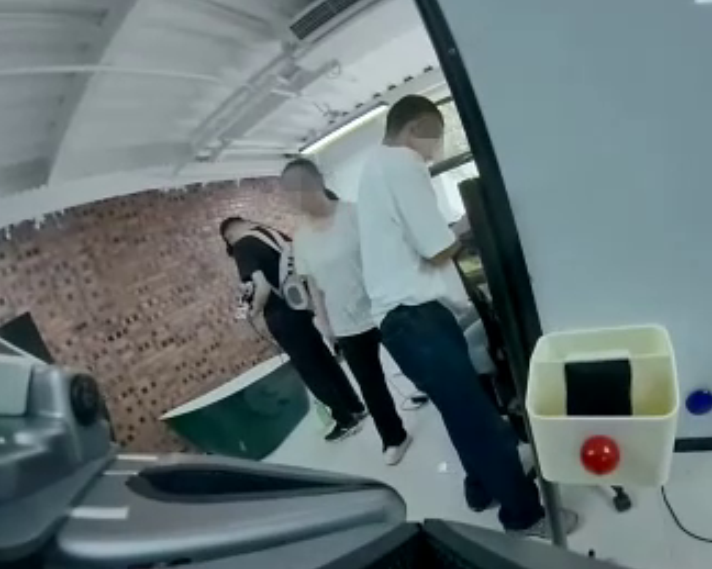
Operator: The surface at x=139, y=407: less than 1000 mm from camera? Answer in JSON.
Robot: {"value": false}
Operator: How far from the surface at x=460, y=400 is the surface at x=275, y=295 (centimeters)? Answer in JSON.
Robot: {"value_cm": 165.6}
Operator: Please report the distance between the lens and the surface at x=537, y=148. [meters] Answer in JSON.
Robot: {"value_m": 0.257}
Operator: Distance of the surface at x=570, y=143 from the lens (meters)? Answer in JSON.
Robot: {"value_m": 0.238}
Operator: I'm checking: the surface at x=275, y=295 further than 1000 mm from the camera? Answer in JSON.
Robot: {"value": true}
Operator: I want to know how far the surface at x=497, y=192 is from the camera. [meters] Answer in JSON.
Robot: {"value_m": 0.286}
